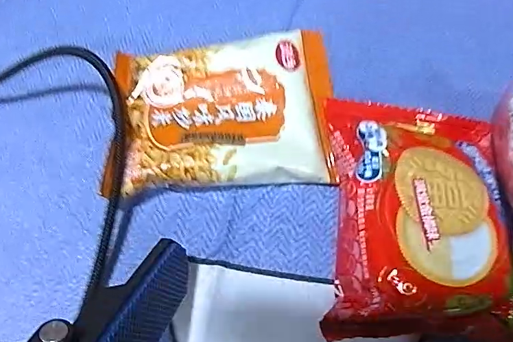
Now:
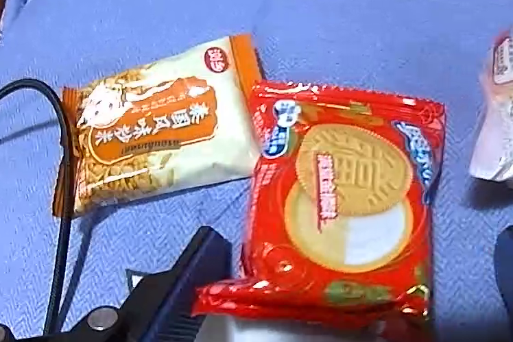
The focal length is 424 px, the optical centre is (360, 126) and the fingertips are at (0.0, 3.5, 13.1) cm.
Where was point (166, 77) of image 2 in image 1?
[234, 64]
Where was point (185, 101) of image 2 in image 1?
[252, 95]
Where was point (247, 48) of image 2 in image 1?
[318, 48]
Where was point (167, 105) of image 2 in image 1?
[233, 95]
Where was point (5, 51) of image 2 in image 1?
out of view
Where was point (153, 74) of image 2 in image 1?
[219, 58]
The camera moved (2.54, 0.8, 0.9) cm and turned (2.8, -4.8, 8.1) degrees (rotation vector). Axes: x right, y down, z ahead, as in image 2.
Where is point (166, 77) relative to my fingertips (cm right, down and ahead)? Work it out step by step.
Same point in image 1: (234, 64)
Lens distortion: too large to triangulate
Depth by eye ≈ 14.2 cm
Right of the camera ≈ -7.0 cm
Down from the camera ≈ -1.8 cm
Offset = (right, down, depth) - fingertips = (-7.0, -1.8, 14.2) - (0.0, 3.5, 13.1) = (-7.0, -5.3, 1.1) cm
Between the fingers? no
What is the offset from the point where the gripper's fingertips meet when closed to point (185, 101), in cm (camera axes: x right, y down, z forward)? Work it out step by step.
Same point in image 1: (252, 95)
Lens distortion: too large to triangulate
Depth by eye ≈ 13.7 cm
Right of the camera ≈ -6.0 cm
Down from the camera ≈ -0.8 cm
Offset = (right, down, depth) - fingertips = (-6.0, -0.8, 13.7) - (0.0, 3.5, 13.1) = (-6.0, -4.3, 0.6) cm
Between the fingers? no
